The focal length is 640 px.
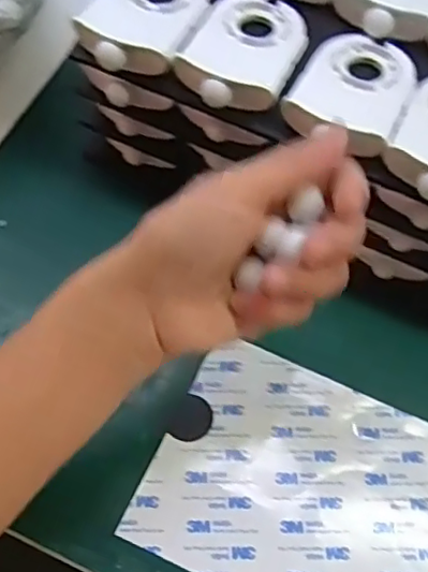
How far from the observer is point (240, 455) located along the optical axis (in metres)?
0.36

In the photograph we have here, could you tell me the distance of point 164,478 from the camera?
1.137ft

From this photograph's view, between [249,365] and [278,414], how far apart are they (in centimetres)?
3.5

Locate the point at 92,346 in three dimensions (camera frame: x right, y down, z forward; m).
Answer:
(-0.054, 0.027, 0.281)

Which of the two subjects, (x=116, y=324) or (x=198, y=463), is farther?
(x=198, y=463)

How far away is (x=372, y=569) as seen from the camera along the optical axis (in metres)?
0.33

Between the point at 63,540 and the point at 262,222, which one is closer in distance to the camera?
the point at 262,222

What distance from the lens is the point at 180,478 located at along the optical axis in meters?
0.35

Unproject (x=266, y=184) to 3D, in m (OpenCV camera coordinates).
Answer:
(0.022, -0.041, 0.276)

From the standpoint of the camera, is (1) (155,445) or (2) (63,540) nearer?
(2) (63,540)

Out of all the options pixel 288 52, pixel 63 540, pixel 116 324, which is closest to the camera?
pixel 116 324

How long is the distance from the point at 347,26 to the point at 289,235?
186 millimetres

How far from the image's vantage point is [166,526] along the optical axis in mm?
332

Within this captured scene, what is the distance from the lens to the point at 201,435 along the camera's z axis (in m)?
0.36

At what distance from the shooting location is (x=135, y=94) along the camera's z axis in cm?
40.0

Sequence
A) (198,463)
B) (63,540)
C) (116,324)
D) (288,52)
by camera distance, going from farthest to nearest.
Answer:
(288,52) > (198,463) > (63,540) > (116,324)

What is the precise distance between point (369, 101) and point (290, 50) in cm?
5.5

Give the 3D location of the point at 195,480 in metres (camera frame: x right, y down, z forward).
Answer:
(-0.010, 0.109, 0.347)

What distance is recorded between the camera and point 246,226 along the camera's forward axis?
0.28m

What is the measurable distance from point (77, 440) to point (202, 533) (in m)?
0.09

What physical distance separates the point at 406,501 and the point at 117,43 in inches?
11.76

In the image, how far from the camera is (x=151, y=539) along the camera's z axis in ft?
1.07

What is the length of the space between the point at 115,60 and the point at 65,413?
0.20 metres
